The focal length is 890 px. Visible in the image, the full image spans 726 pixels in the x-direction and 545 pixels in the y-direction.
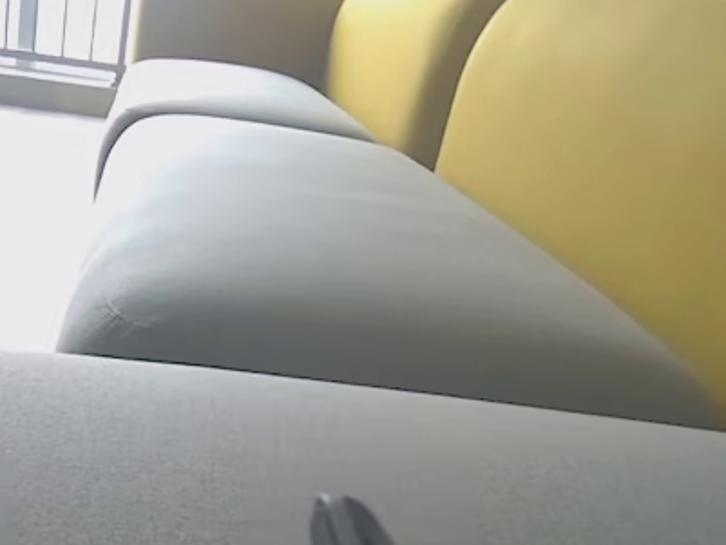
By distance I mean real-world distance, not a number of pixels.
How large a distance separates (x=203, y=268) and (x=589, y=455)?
15.42 inches

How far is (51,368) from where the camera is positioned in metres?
0.481

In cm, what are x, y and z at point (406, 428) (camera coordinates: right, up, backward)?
(2.3, -8.5, -50.2)

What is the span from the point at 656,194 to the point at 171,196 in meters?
0.507

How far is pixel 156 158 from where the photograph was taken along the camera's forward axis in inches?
47.91

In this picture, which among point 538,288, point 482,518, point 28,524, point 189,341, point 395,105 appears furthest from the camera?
point 395,105

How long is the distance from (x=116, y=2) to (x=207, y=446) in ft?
10.318

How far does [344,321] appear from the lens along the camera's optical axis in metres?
0.783

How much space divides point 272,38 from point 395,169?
50.86 inches

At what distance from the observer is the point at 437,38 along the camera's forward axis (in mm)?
1772

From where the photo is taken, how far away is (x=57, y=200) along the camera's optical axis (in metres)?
2.083

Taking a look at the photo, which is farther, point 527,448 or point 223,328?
point 223,328

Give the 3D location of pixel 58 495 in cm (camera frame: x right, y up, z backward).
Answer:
(-12.8, -9.5, -35.9)

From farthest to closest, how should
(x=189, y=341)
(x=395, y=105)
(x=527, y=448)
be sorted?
1. (x=395, y=105)
2. (x=189, y=341)
3. (x=527, y=448)

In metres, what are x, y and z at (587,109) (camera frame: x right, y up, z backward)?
(0.260, 0.193, -1.204)

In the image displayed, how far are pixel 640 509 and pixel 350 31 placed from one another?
6.659 feet

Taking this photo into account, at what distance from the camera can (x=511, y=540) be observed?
16.18 inches

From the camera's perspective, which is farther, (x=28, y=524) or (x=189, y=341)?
(x=189, y=341)

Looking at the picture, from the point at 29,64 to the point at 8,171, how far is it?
114.5cm

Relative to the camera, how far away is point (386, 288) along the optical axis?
0.845 m

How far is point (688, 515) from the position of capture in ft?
1.558

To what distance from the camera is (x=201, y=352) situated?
731 millimetres

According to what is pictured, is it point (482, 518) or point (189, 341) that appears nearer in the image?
point (482, 518)
